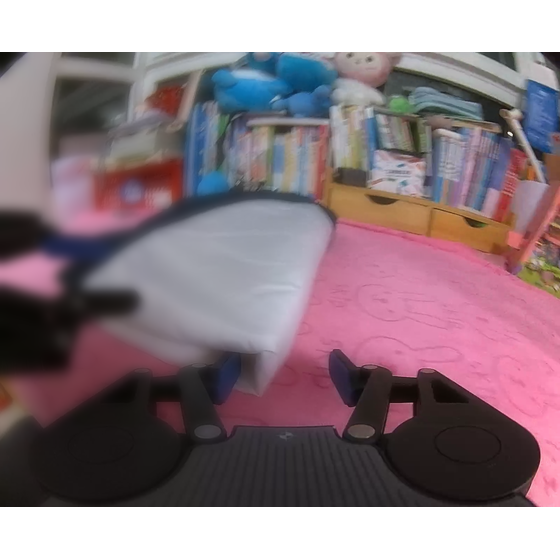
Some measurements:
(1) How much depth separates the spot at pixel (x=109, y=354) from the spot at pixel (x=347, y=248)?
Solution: 9.9 in
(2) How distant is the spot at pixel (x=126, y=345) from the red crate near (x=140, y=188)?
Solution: 24.7 in
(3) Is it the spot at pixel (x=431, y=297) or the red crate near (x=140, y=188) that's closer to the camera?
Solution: The spot at pixel (x=431, y=297)
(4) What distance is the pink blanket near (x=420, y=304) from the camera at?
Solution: 10.3 in
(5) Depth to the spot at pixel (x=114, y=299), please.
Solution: 4.7 in
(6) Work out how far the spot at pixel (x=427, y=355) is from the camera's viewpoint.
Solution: 7.4 in
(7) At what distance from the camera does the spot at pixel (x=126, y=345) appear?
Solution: 6.8 in
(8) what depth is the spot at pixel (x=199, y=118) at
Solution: 20.5 in
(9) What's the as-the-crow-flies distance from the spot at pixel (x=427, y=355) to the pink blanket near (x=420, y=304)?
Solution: 3.5 in
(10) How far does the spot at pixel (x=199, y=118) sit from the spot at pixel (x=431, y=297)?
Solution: 25.0 in
